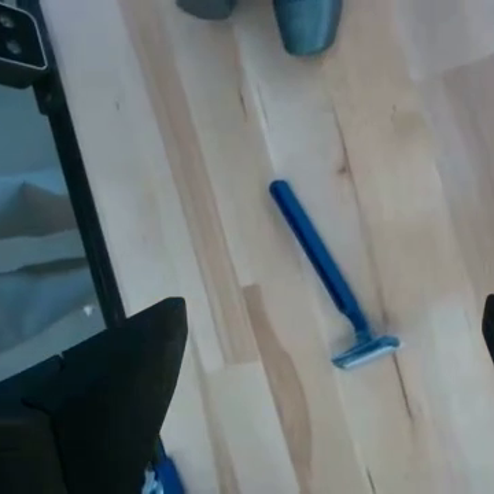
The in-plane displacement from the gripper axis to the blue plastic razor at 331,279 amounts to 0.5 cm right and 5.2 cm down.
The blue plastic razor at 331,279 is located 14.5 cm from the end effector's fingertips.
